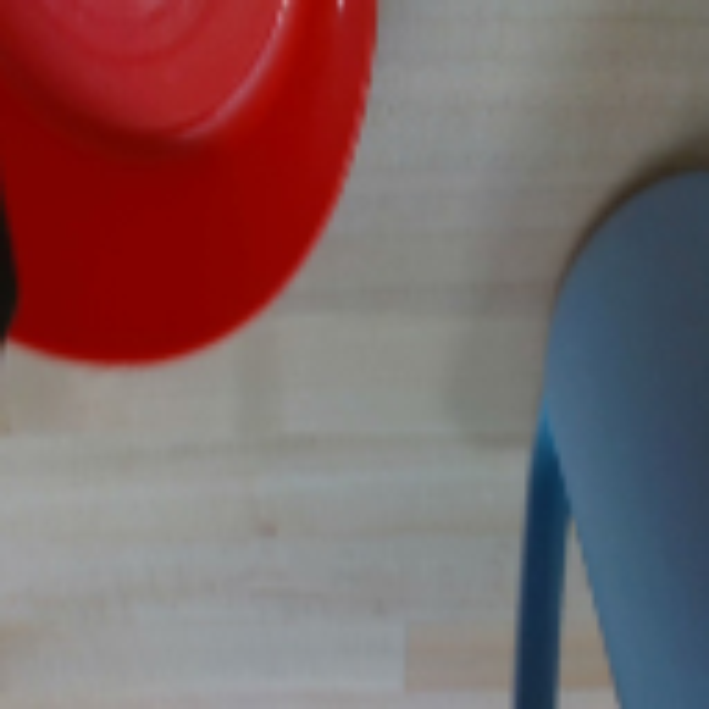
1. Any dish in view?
yes
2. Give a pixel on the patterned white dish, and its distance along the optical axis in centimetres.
no patterned white dish in this image
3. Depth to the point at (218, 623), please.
25.8 cm
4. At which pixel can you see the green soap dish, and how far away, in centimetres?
no green soap dish visible
